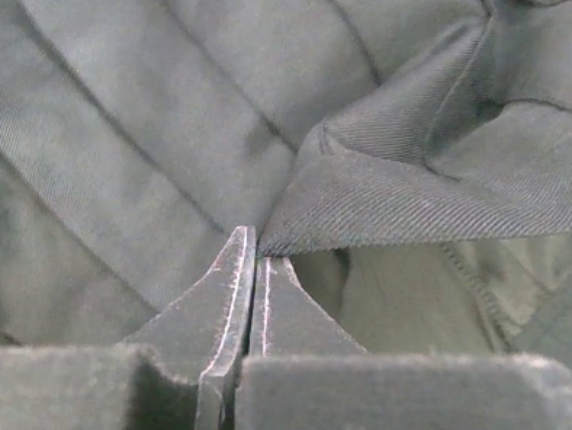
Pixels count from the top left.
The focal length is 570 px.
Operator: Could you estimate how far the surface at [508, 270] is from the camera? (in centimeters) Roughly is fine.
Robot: 25 centimeters
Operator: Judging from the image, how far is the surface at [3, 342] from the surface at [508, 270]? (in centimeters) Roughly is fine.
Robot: 21 centimeters
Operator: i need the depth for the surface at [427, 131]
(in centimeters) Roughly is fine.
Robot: 21 centimeters
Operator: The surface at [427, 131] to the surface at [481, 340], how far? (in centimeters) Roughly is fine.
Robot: 11 centimeters
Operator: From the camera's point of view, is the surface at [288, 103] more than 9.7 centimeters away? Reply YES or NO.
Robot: YES
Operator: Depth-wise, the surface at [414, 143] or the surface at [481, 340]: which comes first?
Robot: the surface at [414, 143]
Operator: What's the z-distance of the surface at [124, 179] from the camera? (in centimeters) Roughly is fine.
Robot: 23 centimeters
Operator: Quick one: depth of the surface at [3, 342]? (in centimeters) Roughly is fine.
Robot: 23 centimeters
